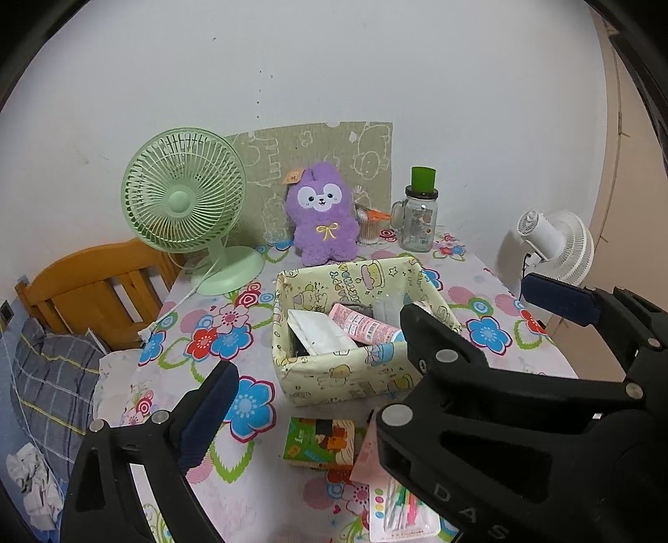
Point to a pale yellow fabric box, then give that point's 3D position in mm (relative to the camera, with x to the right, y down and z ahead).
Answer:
[351,378], at (15, 89, 254)

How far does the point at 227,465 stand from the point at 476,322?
421 mm

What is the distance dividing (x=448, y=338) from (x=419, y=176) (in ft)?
1.586

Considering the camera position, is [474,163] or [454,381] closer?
[454,381]

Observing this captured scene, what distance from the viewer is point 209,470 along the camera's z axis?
0.219 metres

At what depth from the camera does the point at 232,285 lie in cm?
48.8

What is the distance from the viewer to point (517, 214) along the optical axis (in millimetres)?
708

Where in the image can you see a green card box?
(320, 443)

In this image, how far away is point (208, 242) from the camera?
1.351 feet

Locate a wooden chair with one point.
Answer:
(96, 284)

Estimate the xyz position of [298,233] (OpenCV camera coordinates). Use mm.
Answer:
(-79, -121, 520)

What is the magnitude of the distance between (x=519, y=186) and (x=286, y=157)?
28.87 inches

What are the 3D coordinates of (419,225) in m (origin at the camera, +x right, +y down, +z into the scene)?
(0.180, -0.145, 0.524)

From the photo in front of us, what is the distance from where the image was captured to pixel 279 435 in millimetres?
263

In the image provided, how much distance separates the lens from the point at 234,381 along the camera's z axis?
10.6cm

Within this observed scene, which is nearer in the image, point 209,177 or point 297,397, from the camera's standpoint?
point 297,397

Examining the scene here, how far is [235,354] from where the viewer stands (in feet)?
1.189

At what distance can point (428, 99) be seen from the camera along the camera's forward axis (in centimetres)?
46.8

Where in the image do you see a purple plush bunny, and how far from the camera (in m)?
(324,222), 0.503 m

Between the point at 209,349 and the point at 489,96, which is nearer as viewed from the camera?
the point at 209,349

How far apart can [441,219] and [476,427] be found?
0.729 meters
